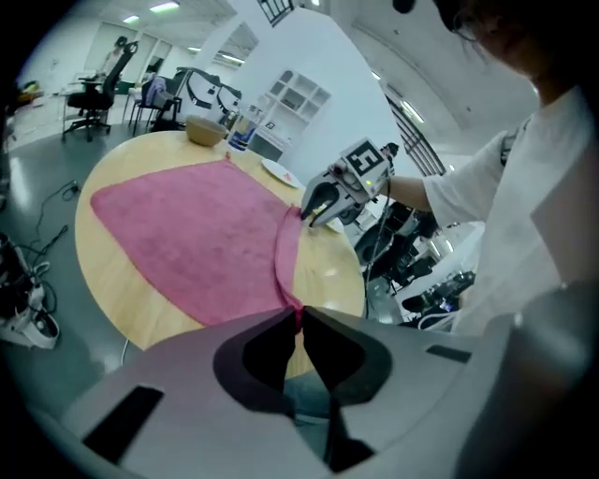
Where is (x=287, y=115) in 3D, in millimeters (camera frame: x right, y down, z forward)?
(-167, -2128, 1990)

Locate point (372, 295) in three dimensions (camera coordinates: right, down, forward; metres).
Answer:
(1.164, 0.891, 1.976)

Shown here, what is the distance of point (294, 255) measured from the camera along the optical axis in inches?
8.51

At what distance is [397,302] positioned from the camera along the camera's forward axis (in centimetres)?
245.8

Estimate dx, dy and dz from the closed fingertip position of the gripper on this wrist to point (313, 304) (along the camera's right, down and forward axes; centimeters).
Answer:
(1.2, 3.4, 6.5)

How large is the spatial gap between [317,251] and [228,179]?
219 millimetres

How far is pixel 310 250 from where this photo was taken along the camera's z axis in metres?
0.257

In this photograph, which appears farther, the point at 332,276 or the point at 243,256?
the point at 332,276

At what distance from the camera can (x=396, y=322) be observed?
188.3cm

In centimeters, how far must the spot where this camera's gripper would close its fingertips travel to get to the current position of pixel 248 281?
6.6

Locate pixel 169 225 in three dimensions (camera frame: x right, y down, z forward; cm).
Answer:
(-12.9, -1.3, 11.5)

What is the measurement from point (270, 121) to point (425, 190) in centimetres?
279.4

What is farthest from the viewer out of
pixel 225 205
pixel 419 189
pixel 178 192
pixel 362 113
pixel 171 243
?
pixel 362 113

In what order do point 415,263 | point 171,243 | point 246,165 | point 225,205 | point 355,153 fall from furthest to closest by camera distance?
point 415,263 → point 246,165 → point 355,153 → point 225,205 → point 171,243

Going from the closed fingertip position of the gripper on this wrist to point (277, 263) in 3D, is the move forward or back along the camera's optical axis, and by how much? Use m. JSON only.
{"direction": "forward", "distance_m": 0.073}

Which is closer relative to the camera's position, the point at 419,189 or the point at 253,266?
the point at 253,266

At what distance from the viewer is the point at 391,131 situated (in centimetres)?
187.3

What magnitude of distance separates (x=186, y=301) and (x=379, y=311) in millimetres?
2385

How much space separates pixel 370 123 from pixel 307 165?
1352mm

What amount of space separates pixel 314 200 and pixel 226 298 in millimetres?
249

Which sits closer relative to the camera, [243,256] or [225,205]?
[243,256]

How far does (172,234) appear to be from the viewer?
11.3 centimetres

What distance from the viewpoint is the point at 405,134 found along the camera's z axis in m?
2.836

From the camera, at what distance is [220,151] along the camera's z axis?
29.6 cm

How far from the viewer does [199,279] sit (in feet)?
0.352

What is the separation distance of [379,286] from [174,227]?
2958 millimetres

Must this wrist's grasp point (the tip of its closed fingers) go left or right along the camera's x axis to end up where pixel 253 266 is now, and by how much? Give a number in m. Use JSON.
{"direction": "left", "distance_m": 0.058}
